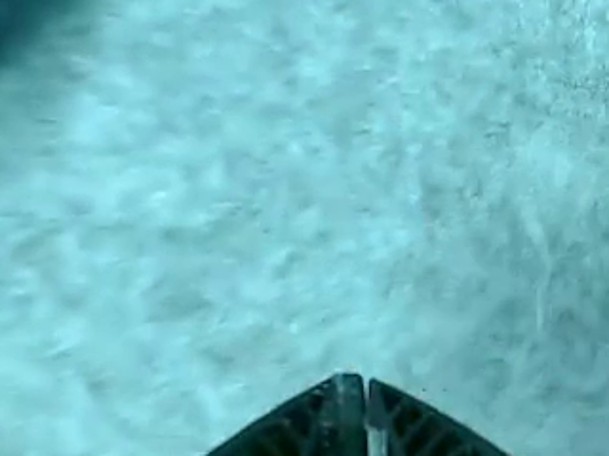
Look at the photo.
By my estimate, pixel (6, 10) is seven inches from the camera.
Pixel (471, 149) sits six inches from the camera.
The distance from the camera to pixel (381, 158) comes out to six inches.
The estimated distance from pixel (471, 149) to pixel (6, 10) is three inches.
Pixel (482, 206) appears at a camera distance of six inches.
From the lens, pixel (29, 346) is about seven inches away.
The distance between the lens and pixel (486, 361) is six inches.
